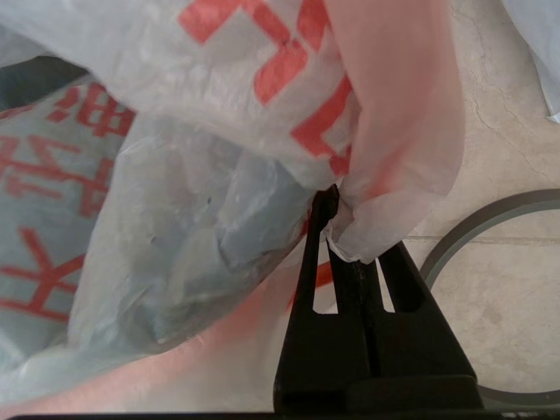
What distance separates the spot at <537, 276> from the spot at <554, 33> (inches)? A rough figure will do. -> About 9 in.
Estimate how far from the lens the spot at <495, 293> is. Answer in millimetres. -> Looks like 356 mm.
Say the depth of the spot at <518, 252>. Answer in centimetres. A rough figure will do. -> Around 34 cm.
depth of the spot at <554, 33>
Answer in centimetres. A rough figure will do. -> About 21 cm from the camera.
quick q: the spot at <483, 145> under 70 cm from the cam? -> yes
